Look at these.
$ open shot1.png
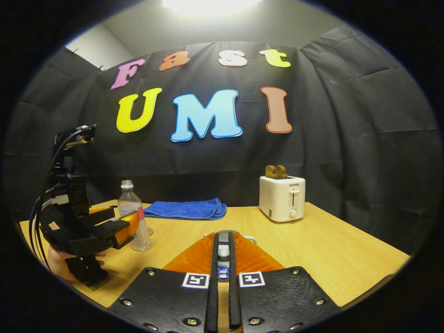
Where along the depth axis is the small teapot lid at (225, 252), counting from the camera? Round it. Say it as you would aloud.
ten centimetres
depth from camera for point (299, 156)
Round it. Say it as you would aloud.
sixty-eight centimetres
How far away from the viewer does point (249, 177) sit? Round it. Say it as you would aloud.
sixty-seven centimetres
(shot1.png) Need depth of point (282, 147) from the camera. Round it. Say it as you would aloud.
sixty-eight centimetres
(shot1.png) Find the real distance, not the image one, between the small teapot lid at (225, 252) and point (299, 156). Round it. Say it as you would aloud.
seventy centimetres
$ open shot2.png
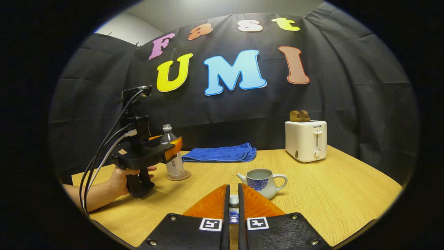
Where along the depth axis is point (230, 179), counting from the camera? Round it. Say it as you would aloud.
thirty-four centimetres
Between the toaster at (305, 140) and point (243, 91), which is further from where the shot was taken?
point (243, 91)
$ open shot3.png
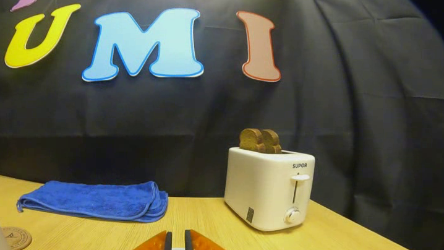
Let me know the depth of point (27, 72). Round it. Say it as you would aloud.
thirty-eight centimetres
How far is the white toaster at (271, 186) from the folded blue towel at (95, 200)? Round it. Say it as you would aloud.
thirty-seven centimetres
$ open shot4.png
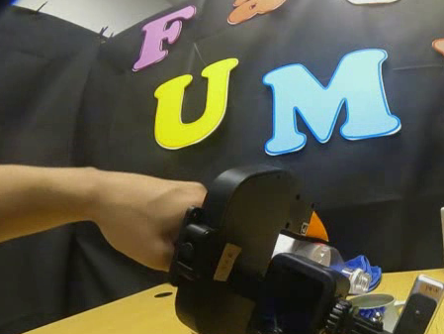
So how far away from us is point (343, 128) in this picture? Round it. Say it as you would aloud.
seventy-four centimetres
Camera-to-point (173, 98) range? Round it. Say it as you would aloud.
one hundred five centimetres
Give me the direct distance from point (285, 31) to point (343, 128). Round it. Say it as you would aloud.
forty-five centimetres
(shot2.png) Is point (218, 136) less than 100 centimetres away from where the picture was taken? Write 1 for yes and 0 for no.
1
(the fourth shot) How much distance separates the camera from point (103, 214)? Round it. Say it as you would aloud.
twenty-two centimetres
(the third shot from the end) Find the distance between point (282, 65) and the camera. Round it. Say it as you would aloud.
fifty-eight centimetres
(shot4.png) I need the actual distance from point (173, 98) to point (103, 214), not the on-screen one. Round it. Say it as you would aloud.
eighty-eight centimetres
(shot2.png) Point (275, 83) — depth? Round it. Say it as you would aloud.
fifty-nine centimetres
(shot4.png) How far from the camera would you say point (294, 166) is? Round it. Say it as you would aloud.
seventy-eight centimetres
